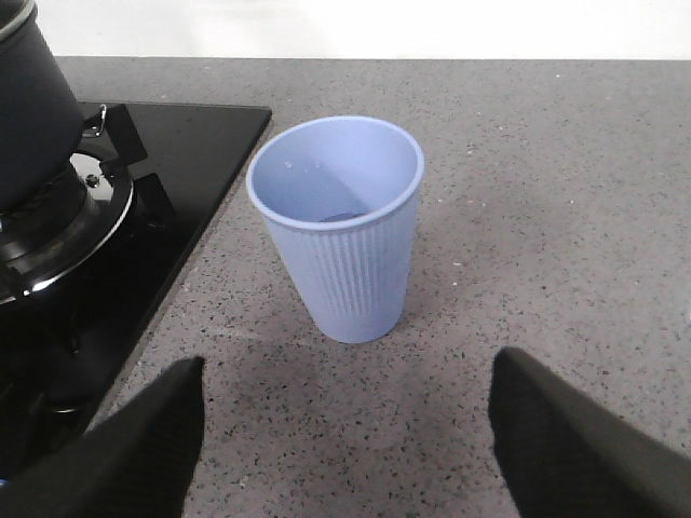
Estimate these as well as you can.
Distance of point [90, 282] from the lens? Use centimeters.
35.2
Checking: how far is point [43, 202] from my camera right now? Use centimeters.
35.9
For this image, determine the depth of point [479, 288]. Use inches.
12.6
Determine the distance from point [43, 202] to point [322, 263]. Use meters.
0.233
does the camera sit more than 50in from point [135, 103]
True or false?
false
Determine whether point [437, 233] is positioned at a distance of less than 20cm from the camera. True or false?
false
